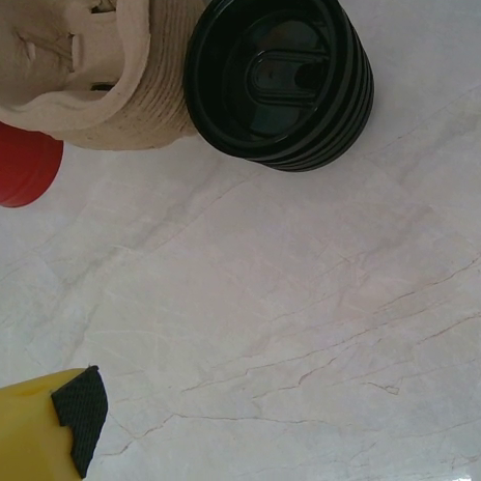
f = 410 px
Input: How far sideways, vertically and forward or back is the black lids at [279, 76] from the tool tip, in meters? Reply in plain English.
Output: 0.012m left, 0.054m up and 0.153m forward.
